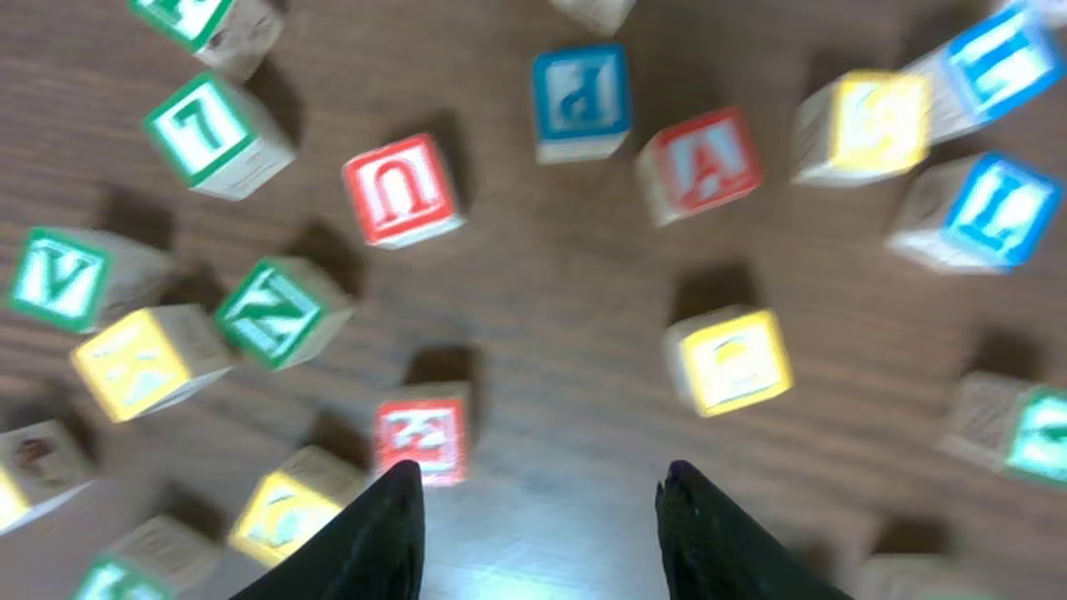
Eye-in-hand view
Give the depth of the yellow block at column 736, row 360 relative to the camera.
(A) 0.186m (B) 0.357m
A

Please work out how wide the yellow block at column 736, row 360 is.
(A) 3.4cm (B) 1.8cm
A

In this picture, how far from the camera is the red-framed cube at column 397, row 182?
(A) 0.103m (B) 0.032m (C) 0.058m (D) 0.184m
D

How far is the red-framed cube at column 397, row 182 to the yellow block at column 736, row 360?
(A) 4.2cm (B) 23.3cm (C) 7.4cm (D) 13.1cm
D

